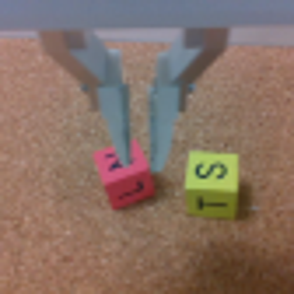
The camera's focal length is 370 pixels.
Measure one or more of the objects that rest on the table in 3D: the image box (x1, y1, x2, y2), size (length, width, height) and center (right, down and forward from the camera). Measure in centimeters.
- yellow letter cube: [186, 150, 238, 217]; [6.5, 3.5, 3.6]; [4.8, 1.7, 27.6] cm
- red letter cube: [94, 140, 154, 210]; [3.6, 3.2, 3.7]; [-1.7, 2.2, 28.0] cm

